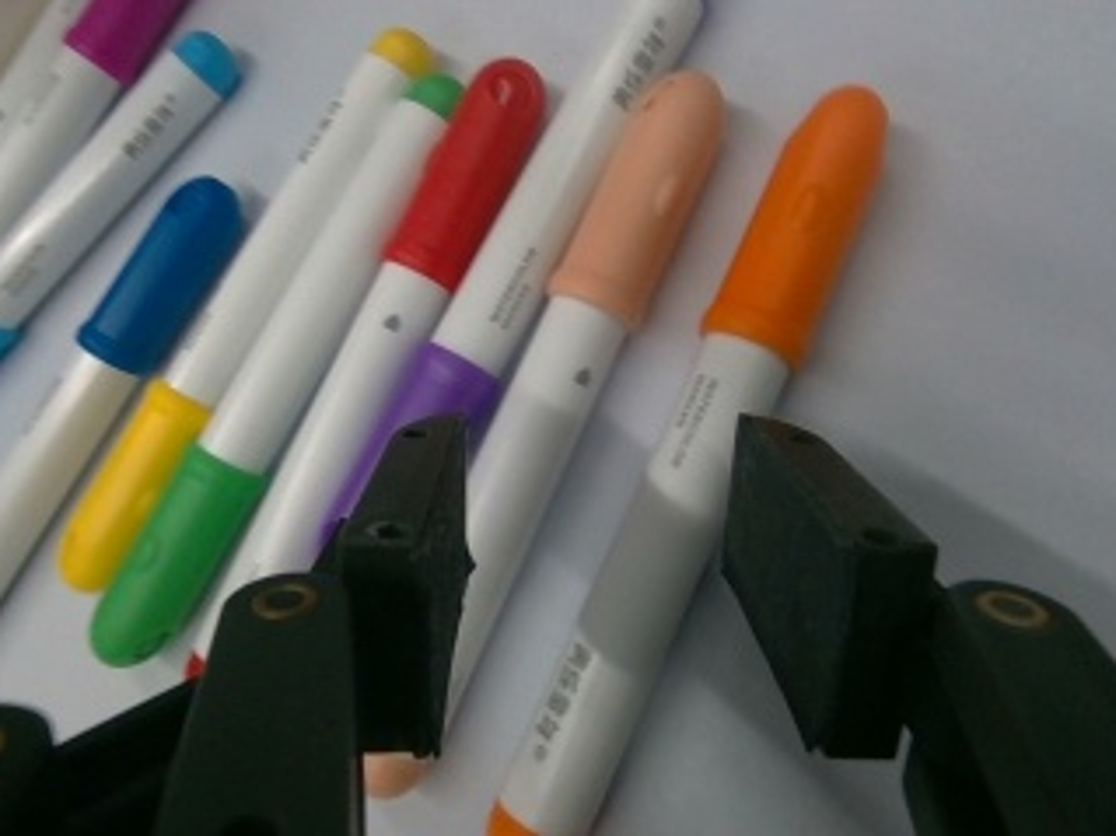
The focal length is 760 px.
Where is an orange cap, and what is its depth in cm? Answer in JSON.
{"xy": [816, 197], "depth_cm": 12.3}
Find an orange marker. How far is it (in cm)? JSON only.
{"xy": [764, 313], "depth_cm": 12.2}
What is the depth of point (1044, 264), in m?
0.120
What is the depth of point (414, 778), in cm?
13.1
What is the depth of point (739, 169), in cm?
14.0
